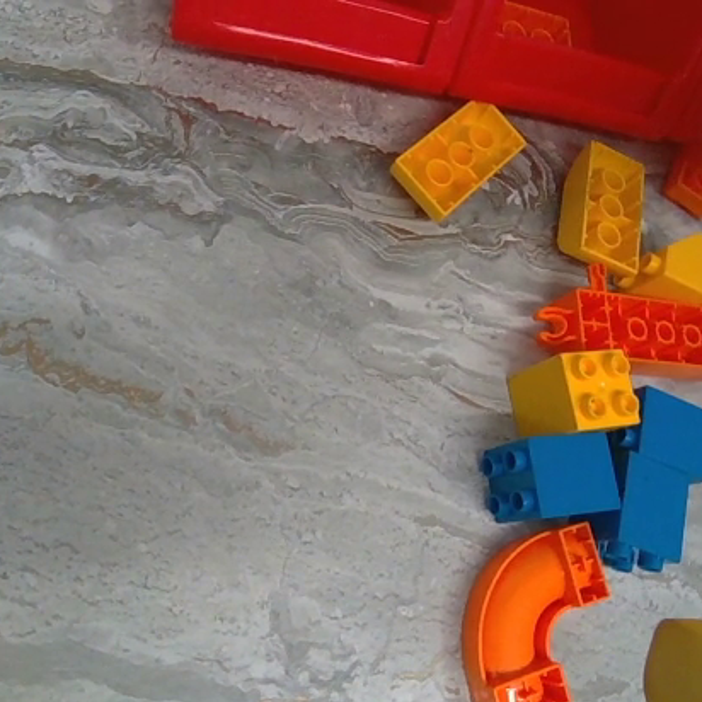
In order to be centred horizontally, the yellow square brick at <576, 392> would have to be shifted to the left.
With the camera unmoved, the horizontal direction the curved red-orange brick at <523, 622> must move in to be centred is left.
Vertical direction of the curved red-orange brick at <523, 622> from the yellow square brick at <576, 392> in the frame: down
